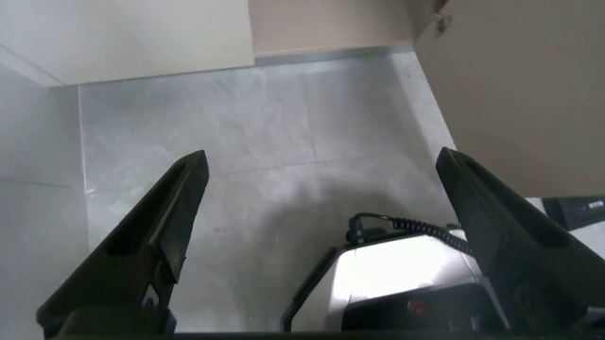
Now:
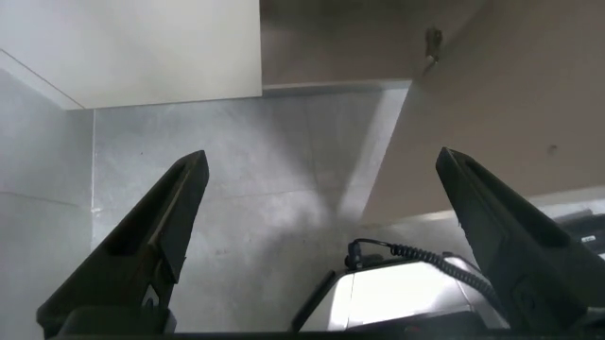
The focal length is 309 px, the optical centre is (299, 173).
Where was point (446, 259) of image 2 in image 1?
[451, 231]
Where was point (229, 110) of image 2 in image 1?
[221, 82]
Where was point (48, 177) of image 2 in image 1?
[33, 159]
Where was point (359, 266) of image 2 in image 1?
[361, 241]
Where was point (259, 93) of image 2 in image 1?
[251, 63]
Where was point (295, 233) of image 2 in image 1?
[295, 208]
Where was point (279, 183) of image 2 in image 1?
[277, 157]
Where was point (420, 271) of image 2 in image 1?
[423, 244]
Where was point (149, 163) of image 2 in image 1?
[141, 141]
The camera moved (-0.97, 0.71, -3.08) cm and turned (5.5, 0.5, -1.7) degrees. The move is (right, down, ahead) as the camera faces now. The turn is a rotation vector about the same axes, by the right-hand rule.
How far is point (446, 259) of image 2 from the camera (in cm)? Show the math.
In image 1: (451, 231)
Lens distortion: small
Without the rotation = (451, 231) rotated by (-5.5, -0.5, 1.7) degrees = (449, 267)
Parallax in y = 267 − 259 = 8 px, too small to triangulate
Estimated depth ≈ 57.8 cm
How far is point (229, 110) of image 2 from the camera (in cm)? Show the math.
In image 1: (221, 82)
Lens distortion: small
Without the rotation = (221, 82) rotated by (-5.5, -0.5, 1.7) degrees = (222, 111)
Parallax in x = 222 − 229 = -7 px, too small to triangulate
Estimated depth ≈ 81.9 cm
